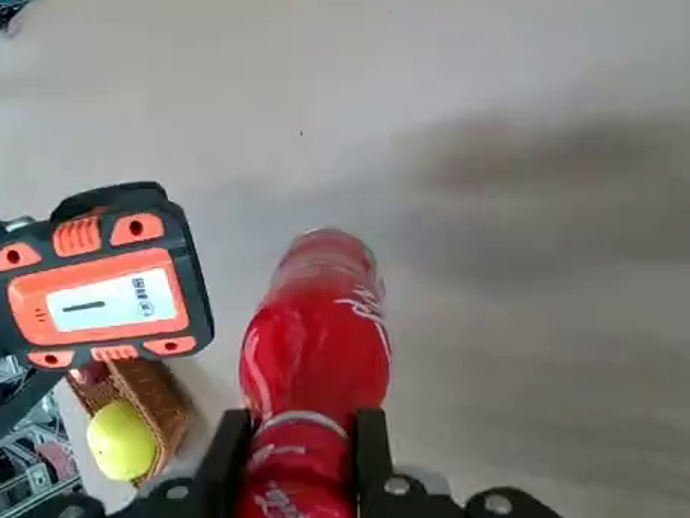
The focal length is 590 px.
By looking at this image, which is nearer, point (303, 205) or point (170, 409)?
point (303, 205)

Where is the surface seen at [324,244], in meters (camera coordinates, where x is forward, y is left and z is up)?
(0.241, 0.008, 0.006)

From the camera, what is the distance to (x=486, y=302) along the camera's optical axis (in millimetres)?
453

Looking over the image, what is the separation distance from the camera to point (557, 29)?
35.7 centimetres

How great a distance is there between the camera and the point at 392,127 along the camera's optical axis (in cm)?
46.3

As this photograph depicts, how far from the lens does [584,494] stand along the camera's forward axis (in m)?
0.445

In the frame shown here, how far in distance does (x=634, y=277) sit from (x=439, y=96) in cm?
18.2

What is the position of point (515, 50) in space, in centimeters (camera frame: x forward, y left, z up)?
(37.9, -11.2, 13.7)

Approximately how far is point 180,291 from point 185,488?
135 millimetres

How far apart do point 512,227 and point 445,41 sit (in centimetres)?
14.1

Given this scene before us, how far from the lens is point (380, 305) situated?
20.9 cm

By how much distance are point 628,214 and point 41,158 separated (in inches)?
36.25

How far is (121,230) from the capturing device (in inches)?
8.97

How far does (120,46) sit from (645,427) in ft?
2.215

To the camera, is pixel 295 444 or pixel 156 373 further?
pixel 156 373

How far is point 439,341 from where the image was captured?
496 mm

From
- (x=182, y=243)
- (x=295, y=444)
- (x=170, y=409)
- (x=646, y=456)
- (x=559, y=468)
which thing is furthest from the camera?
(x=170, y=409)

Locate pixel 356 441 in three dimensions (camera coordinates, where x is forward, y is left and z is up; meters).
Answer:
(0.140, -0.003, -0.043)

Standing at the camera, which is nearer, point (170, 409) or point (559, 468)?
point (559, 468)

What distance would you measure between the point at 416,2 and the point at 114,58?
46.1 cm

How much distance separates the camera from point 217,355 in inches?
29.47

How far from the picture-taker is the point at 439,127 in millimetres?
434

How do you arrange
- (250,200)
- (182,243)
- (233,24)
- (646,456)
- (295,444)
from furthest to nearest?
(250,200), (233,24), (646,456), (182,243), (295,444)
